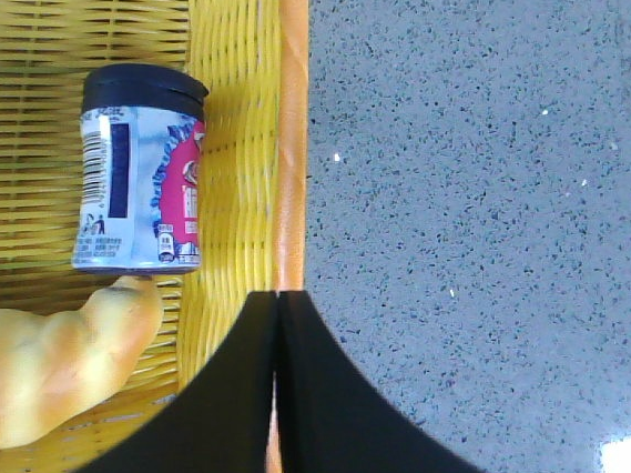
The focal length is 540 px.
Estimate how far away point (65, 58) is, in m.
0.247
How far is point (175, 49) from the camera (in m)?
0.258
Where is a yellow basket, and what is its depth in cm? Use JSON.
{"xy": [293, 111], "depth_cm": 20.7}
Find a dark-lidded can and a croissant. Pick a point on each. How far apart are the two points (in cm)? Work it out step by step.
Dark-lidded can: pixel (143, 182), depth ~ 20.4 cm
Croissant: pixel (17, 366), depth ~ 19.4 cm
Difference across the image ~ 7.8 cm
Depth difference = 20.4 - 19.4 = 1.0 cm
Straight-line distance = sqrt(difference across the image**2 + depth difference**2) = sqrt(7.8**2 + 1.0**2) = 7.9 cm
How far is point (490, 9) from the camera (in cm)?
30.6
